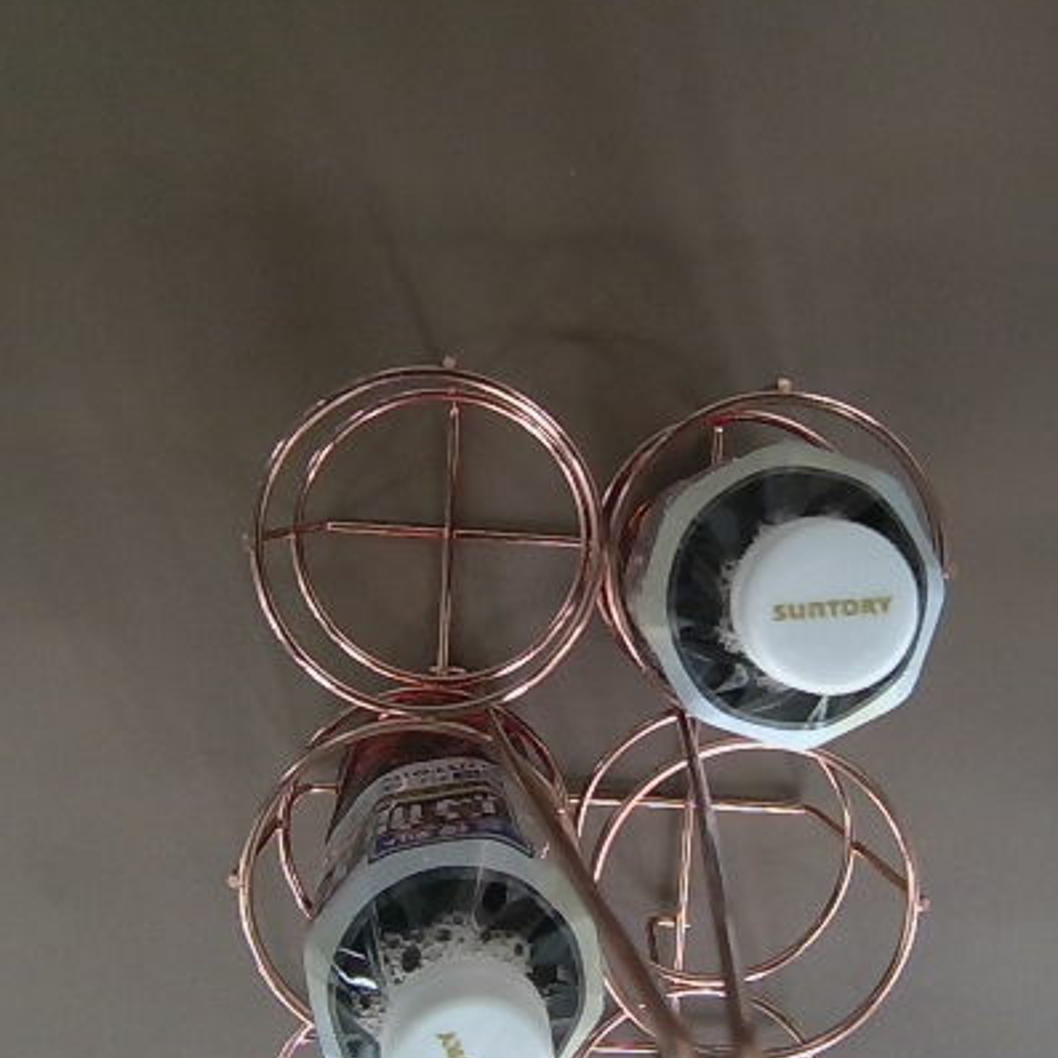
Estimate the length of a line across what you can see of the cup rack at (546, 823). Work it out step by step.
Actual size ≈ 22.6 cm
Edge pixels: (263, 808), (907, 843)
Size in the image = √((907 - 263)² + (843 - 808)²) = 645 px
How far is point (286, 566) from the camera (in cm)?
41.8
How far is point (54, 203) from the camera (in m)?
0.401
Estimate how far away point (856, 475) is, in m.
0.260
